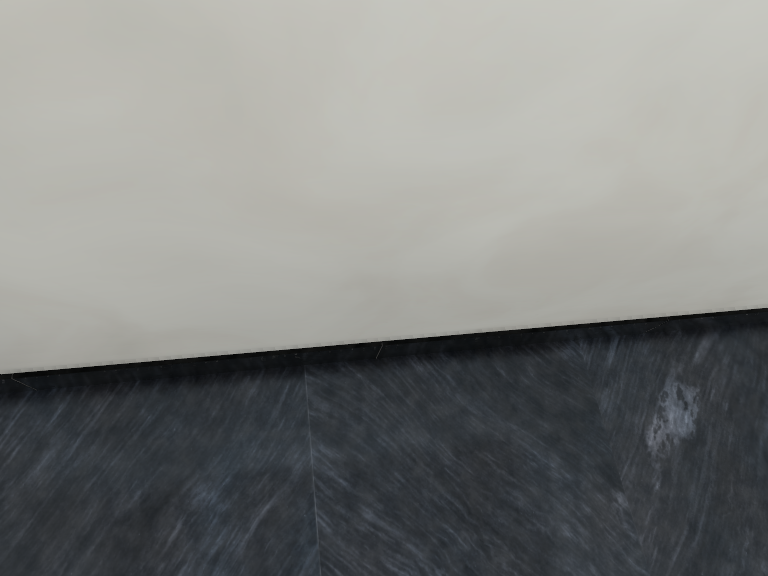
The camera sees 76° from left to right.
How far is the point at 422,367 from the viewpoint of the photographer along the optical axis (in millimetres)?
1293

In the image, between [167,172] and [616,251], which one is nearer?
[167,172]

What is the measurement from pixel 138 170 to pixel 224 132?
11.0 cm

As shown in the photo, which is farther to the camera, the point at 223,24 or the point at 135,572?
the point at 135,572

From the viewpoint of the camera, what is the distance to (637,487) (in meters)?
1.249

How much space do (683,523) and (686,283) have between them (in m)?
0.613

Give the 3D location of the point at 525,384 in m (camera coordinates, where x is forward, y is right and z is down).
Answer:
(1.317, 0.377, 0.257)

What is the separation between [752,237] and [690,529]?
76.5cm

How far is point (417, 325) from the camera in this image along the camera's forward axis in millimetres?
1117

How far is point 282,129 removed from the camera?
1.607 feet

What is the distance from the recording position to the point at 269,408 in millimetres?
1192

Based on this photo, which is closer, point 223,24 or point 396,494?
point 223,24

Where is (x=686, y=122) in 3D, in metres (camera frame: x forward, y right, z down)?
(0.569, 0.349, -0.191)

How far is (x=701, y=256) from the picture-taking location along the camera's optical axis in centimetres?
96.6

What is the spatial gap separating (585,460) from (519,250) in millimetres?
721

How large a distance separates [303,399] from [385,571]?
1.389ft

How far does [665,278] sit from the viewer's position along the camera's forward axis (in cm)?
105.6

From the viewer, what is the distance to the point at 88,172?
50.8 centimetres

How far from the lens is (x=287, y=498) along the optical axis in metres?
1.118

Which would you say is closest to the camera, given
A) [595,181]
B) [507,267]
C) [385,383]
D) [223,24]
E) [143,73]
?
[223,24]

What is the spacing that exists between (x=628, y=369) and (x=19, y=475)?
4.955ft

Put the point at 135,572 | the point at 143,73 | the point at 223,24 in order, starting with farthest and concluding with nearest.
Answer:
the point at 135,572 → the point at 143,73 → the point at 223,24

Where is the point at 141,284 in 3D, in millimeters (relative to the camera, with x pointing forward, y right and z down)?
(751, -369, -5)
